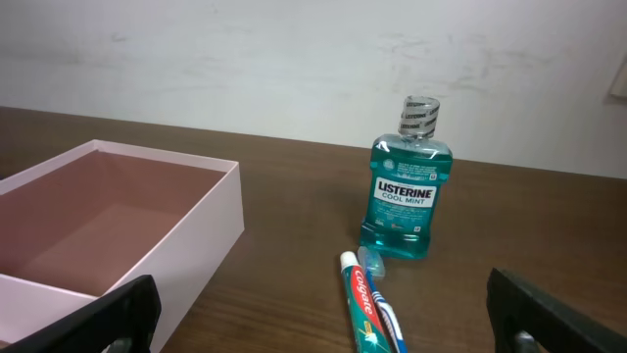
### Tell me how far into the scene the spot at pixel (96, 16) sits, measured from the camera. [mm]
614 millimetres.

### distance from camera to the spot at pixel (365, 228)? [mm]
362 millimetres.

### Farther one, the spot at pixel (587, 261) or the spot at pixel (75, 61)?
The spot at pixel (75, 61).

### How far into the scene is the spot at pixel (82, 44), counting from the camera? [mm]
649 millimetres.

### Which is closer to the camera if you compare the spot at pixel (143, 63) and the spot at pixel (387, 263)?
The spot at pixel (387, 263).

